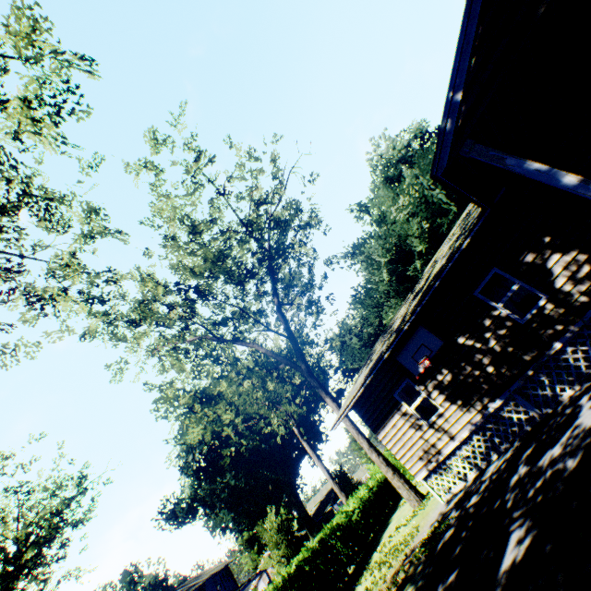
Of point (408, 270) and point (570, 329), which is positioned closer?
point (570, 329)

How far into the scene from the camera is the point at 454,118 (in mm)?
4836

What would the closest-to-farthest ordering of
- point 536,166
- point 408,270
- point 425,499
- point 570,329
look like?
1. point 536,166
2. point 570,329
3. point 425,499
4. point 408,270

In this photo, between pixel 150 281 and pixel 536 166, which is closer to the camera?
pixel 536 166

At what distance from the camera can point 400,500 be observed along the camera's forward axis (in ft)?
71.6

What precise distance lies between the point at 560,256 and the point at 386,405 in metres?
7.78

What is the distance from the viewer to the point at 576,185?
4.30 metres

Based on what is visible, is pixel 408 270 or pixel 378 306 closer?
pixel 408 270

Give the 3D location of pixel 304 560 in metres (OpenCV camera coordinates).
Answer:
(0.39, 11.85, 13.23)

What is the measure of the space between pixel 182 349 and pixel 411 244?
23.3 m

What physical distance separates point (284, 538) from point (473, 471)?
1336 centimetres

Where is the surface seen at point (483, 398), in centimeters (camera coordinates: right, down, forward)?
(620, 339, 974)

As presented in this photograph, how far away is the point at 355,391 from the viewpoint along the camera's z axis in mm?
11695

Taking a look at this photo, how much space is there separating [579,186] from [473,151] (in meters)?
1.62

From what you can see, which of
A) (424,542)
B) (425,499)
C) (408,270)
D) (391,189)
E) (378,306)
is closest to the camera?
(424,542)

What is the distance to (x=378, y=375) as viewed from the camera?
40.4 feet

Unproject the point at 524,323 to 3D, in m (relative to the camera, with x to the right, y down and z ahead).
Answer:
(6.85, 0.84, 8.85)

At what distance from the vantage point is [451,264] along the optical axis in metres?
8.97

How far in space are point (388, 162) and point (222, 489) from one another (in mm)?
47998

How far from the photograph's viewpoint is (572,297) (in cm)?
808

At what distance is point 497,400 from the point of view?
371 inches

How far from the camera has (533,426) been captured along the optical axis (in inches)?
352

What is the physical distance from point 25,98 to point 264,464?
46648 mm
